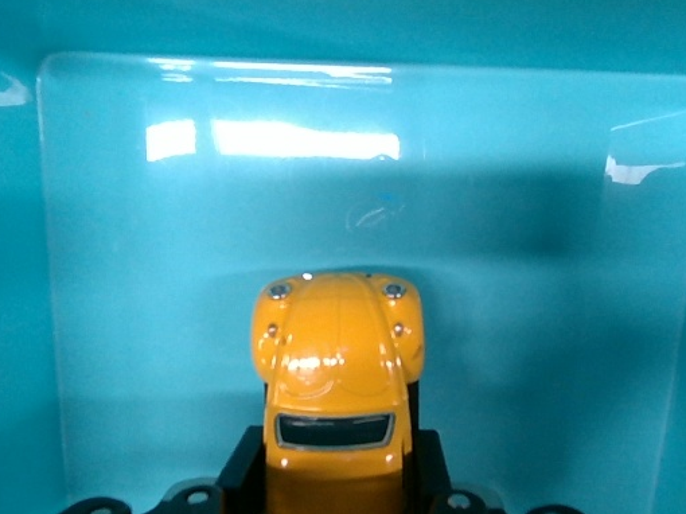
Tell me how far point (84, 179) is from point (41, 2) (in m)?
0.061

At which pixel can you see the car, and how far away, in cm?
[336,353], 13.2 cm

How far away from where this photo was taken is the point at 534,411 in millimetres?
180

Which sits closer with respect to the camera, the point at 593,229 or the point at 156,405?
the point at 593,229

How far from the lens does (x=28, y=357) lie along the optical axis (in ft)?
0.585

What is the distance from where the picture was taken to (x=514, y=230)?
172 mm

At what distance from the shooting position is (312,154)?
17.4 centimetres

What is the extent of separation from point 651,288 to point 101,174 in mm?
190

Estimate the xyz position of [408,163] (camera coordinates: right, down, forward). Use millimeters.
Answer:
(22, -31, 172)

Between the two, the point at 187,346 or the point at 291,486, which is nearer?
the point at 291,486

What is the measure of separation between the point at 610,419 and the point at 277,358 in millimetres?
124

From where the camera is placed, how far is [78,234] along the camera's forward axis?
0.184 metres

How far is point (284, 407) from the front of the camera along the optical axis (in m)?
0.132

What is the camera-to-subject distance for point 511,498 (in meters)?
0.186

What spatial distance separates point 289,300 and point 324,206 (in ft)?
0.148

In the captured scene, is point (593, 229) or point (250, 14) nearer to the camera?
point (250, 14)

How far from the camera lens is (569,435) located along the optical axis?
0.591ft

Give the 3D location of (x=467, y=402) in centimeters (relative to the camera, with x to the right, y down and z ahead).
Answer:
(4.5, 5.2, 18.2)
